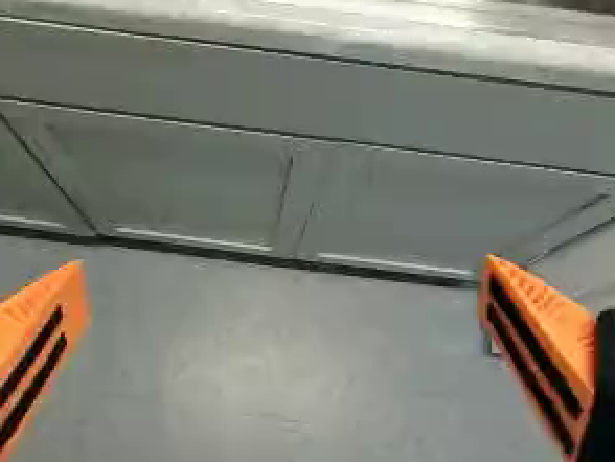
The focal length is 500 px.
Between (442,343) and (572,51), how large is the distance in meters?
0.877

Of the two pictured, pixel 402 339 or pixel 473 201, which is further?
pixel 402 339

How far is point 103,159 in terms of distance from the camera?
739 mm

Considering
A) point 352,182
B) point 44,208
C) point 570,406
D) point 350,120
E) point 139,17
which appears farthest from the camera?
point 44,208

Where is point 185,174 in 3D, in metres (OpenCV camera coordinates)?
(-0.193, -0.090, 0.771)

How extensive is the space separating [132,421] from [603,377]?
110.2cm

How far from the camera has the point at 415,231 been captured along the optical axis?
3.078 ft

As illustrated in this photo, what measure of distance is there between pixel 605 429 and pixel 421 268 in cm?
101.9

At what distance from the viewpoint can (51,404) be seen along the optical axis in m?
1.062

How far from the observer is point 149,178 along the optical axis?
80.0cm

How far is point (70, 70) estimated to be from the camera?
51.1 cm

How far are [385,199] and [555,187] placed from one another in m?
0.239

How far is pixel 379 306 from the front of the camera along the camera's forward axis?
122.9 centimetres

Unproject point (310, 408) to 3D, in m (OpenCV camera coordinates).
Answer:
(0.003, 0.371, 1.137)

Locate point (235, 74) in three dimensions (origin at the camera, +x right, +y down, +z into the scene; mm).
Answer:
(-75, -163, 497)

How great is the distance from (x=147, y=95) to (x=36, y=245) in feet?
2.506

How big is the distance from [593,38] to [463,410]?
920 millimetres

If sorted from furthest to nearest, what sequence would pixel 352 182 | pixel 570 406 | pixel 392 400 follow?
1. pixel 392 400
2. pixel 352 182
3. pixel 570 406

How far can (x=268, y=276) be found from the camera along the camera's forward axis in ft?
3.974

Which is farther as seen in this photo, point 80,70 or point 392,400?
point 392,400

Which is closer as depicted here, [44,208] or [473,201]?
[473,201]

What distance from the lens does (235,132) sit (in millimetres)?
622

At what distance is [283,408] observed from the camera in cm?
112.9
